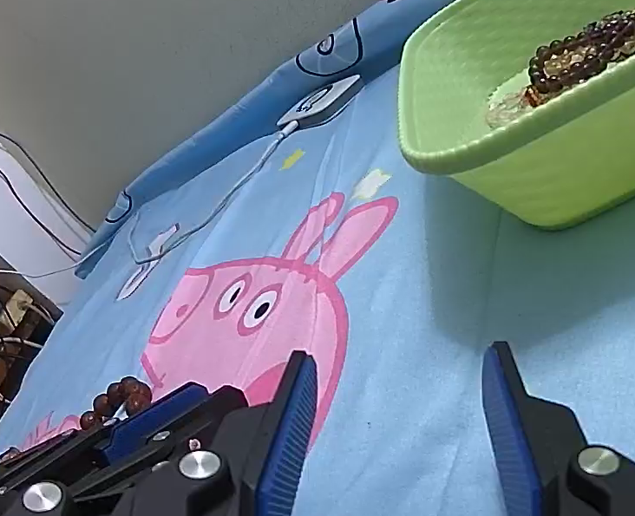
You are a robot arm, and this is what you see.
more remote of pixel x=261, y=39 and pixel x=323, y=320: pixel x=261, y=39
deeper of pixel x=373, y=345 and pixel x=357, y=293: pixel x=357, y=293
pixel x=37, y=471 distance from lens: 18 cm
